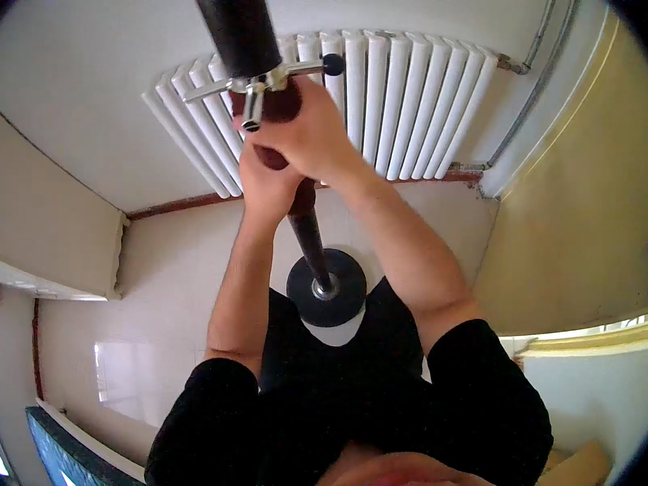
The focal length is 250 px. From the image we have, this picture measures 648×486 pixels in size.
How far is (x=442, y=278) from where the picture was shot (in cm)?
29.1

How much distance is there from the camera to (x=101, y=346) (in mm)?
1778

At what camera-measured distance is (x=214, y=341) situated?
1.127 ft

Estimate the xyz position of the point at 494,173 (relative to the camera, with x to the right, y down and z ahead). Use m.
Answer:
(0.868, -0.353, 1.020)

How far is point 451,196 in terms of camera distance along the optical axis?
46.24 inches

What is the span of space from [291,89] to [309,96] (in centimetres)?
1.8

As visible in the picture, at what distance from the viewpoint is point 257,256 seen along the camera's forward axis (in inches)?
12.63

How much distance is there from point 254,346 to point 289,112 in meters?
0.326

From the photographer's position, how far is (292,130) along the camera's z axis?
0.680 ft

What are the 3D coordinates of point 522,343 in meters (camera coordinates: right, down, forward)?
(1.009, 0.493, 0.890)

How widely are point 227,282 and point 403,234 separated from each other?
24.2 cm

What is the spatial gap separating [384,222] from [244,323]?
0.795 feet

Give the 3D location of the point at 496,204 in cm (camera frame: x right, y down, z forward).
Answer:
(94.6, -21.5, 113.1)

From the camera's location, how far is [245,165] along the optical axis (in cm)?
27.1

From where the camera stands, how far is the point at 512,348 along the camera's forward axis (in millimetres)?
881

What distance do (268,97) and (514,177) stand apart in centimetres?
123.9

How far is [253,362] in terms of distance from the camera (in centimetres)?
35.7
